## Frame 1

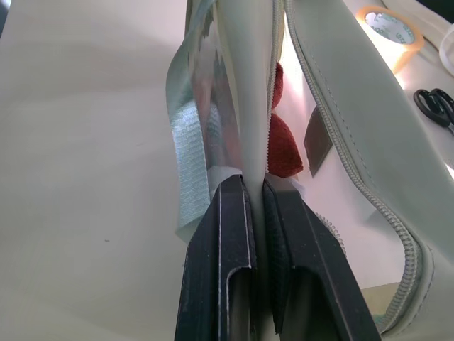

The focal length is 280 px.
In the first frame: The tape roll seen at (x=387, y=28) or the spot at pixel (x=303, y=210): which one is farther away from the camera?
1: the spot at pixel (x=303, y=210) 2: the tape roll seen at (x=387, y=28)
2
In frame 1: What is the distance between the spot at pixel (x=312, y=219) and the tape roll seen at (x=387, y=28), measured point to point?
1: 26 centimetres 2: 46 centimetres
2
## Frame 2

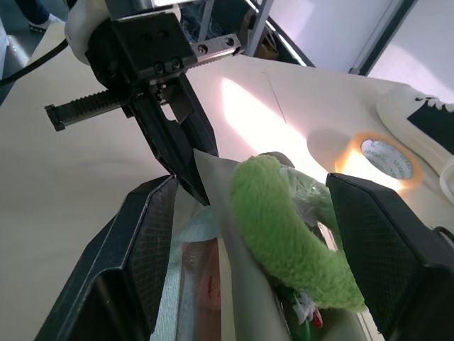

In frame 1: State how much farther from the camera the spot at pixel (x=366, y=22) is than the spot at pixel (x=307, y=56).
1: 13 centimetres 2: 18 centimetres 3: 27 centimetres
3
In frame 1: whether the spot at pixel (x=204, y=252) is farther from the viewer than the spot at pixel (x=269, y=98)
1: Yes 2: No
2
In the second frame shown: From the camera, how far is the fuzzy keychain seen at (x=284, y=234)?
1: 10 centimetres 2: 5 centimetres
1
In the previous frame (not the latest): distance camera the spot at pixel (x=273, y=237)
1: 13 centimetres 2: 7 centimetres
2
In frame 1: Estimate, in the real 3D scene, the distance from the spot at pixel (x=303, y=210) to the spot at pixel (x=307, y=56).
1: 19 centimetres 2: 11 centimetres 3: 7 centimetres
3
